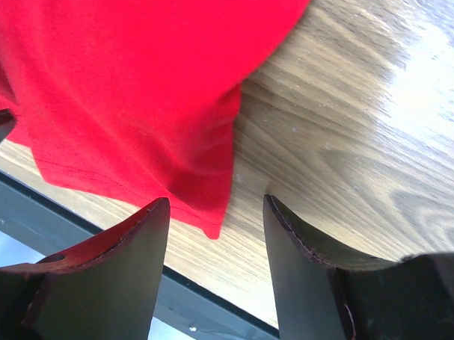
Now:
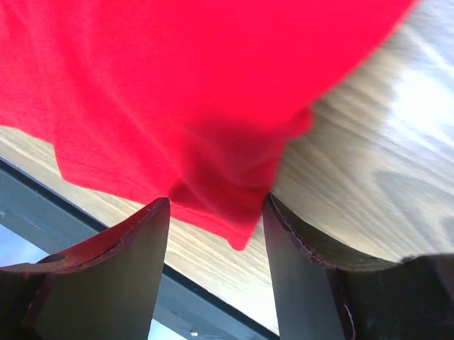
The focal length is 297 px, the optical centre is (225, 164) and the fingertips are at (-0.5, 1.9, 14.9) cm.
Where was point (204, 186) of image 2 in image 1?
[168, 177]
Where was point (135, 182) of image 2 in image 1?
[110, 179]
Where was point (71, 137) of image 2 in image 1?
[44, 139]
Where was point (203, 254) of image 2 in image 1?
[186, 247]
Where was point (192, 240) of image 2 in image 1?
[174, 234]
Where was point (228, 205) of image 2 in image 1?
[196, 195]
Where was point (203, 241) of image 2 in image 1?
[184, 234]
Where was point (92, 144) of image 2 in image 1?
[64, 145]
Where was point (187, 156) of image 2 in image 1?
[144, 149]
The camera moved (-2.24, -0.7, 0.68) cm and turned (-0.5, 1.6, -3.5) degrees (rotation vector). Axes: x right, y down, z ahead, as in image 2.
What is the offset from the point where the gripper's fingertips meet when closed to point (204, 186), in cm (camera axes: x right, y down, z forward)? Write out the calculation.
In image 1: (168, 177)
Lens distortion: small
Without the rotation = (168, 177) rotated by (0.5, -1.6, 3.5) degrees = (159, 171)
Disparity in x = 159 − 204 = -45 px
Pixels from centre = 159 − 225 = -66 px
Depth = (focal length × move right − pixels from centre × move ahead) ÷ disparity = (297 × (-2.24) − (-66) × 0.68) ÷ (-45) = (-665.28 − (-44.88)) ÷ (-45) = -620.4 ÷ (-45) = 13.8 cm
Right of the camera = (x − centre x) × depth ÷ focal length = (204 − 225) × 13.8 ÷ 297 = -1.0 cm
Down from the camera = (y − centre y) × depth ÷ focal length = (186 − 164) × 13.8 ÷ 297 = 1.0 cm
Offset = (right, down, depth) − fingertips = (-1.0, 1.0, 13.8) − (-0.5, 1.9, 14.9) = (-0.5, -0.9, -1.1) cm
Between the fingers? maybe
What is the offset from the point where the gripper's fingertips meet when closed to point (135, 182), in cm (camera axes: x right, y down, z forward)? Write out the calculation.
In image 1: (110, 179)
Lens distortion: small
Without the rotation = (110, 179) rotated by (0.5, -1.6, 3.5) degrees = (100, 169)
Disparity in x = 100 − 135 = -35 px
Pixels from centre = 100 − 225 = -125 px
Depth = (focal length × move right − pixels from centre × move ahead) ÷ disparity = (297 × (-2.24) − (-125) × 0.68) ÷ (-35) = (-665.28 − (-85)) ÷ (-35) = -580.28 ÷ (-35) = 16.6 cm
Right of the camera = (x − centre x) × depth ÷ focal length = (135 − 225) × 16.6 ÷ 297 = -5.0 cm
Down from the camera = (y − centre y) × depth ÷ focal length = (182 − 164) × 16.6 ÷ 297 = 1.0 cm
Offset = (right, down, depth) − fingertips = (-5.0, 1.0, 16.6) − (-0.5, 1.9, 14.9) = (-4.5, -0.9, 1.7) cm
Between the fingers? no
